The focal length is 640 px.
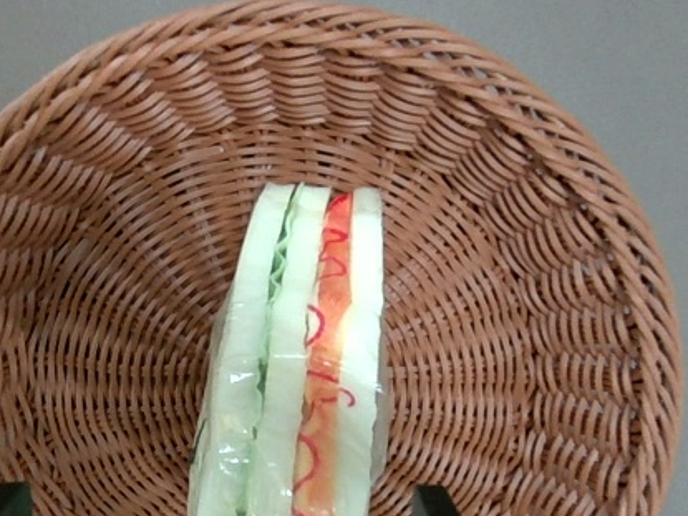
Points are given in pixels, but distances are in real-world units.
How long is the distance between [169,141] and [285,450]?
13.9 centimetres

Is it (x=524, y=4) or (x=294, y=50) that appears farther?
(x=524, y=4)

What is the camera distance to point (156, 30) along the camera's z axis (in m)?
0.212

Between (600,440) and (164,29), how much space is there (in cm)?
22.2

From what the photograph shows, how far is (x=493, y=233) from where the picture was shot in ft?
0.912

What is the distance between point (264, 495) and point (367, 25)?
0.152 meters

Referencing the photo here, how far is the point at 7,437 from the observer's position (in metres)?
0.255

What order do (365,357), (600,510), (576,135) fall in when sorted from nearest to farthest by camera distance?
(365,357) < (576,135) < (600,510)

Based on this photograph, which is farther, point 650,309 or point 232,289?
point 650,309

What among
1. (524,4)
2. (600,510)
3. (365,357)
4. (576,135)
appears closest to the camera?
(365,357)

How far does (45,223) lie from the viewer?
246 mm

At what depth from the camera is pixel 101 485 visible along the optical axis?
27.1 centimetres

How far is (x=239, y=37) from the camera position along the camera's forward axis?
0.708ft

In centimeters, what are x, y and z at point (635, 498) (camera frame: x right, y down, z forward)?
(10.6, 8.8, 24.3)

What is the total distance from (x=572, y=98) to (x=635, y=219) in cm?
7.7

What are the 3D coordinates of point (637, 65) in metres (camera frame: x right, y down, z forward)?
(0.123, -0.081, 0.290)

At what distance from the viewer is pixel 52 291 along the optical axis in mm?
263

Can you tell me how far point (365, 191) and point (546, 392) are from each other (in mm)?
119

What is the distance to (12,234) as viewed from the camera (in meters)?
0.235

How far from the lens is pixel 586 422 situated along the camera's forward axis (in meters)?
0.266

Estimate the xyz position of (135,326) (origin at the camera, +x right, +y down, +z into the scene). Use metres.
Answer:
(-0.089, 0.029, 0.265)

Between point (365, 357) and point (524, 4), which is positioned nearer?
point (365, 357)

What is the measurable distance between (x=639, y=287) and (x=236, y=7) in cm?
16.8
